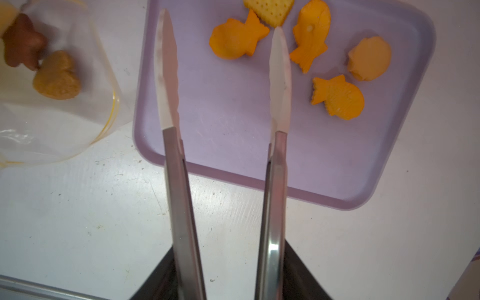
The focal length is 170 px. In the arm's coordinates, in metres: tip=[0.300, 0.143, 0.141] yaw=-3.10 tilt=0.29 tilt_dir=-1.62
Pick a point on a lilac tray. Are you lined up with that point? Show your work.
Lilac tray: pixel (339, 151)
Going straight down, the gripper lands at: (231, 173)
Error right in the image: about 0.141 m
Error up in the image: about 0.028 m
Image right, in the arm's axes = (cos(yaw), sin(yaw)) = (cos(-3.10), sin(-3.10)) = (-0.999, -0.042)
Image up, in the arm's axes = (-sin(yaw), cos(yaw)) = (0.042, -0.999)
Move = error right * image right + error up * image up = 0.141 * (-0.999, -0.042) + 0.028 * (0.042, -0.999) = (-0.140, -0.034) m
New position = tip + move = (0.300, 0.143) + (-0.140, -0.034) = (0.160, 0.109) m
Distance to move = sqrt((-0.140)^2 + (-0.034)^2) = 0.144 m
Lined up (within 0.02 m)? 0.144 >= 0.02, so no
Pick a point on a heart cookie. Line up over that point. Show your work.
Heart cookie: pixel (57, 83)
Going straight down, the gripper lands at: (231, 173)
Error right in the image: about -0.190 m
Error up in the image: about 0.099 m
Image right, in the arm's axes = (cos(yaw), sin(yaw)) = (cos(-3.10), sin(-3.10)) = (-0.999, -0.042)
Image up, in the arm's axes = (-sin(yaw), cos(yaw)) = (0.042, -0.999)
Move = error right * image right + error up * image up = -0.190 * (-0.999, -0.042) + 0.099 * (0.042, -0.999) = (0.194, -0.091) m
New position = tip + move = (0.300, 0.143) + (0.194, -0.091) = (0.494, 0.052) m
Distance to move = sqrt(0.194^2 + (-0.091)^2) = 0.214 m
Lined up to begin with (within 0.02 m)? 0.214 >= 0.02, so no
